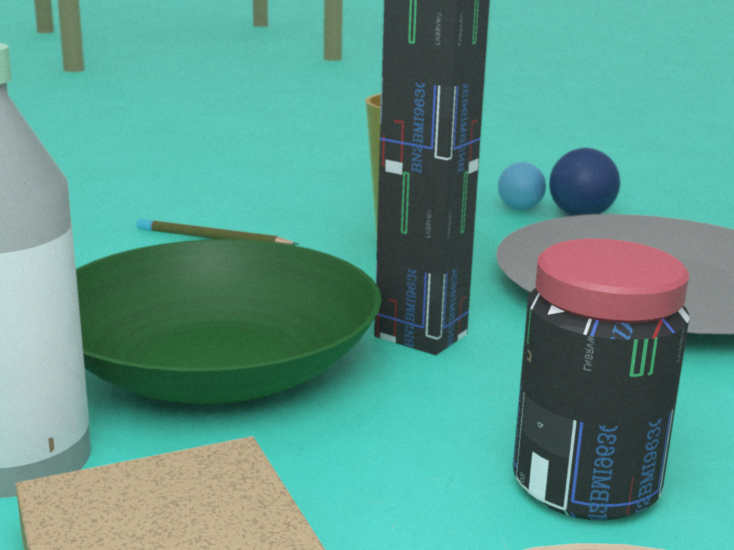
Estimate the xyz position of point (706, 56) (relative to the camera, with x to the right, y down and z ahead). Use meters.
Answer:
(0.552, -0.355, 1.630)

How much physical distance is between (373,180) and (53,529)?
41.6 cm

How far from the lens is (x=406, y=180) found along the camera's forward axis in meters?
0.55

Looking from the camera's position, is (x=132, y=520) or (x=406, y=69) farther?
(x=406, y=69)

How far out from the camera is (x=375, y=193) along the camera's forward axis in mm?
733

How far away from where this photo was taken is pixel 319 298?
0.59 meters

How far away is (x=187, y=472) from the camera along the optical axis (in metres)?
0.41

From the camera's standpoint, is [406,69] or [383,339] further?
[383,339]

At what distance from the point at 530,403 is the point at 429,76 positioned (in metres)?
0.19

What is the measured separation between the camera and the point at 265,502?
1.268 ft

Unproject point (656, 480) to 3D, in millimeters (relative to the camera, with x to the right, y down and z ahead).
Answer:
(123, 88, 425)

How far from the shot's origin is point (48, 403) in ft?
1.40

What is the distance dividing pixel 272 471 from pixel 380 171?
0.684 ft

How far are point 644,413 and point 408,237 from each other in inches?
7.65

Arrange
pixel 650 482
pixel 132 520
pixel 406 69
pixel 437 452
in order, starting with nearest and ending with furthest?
pixel 132 520 < pixel 650 482 < pixel 437 452 < pixel 406 69

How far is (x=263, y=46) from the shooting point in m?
1.62

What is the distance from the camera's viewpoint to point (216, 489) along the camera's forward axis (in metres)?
0.39
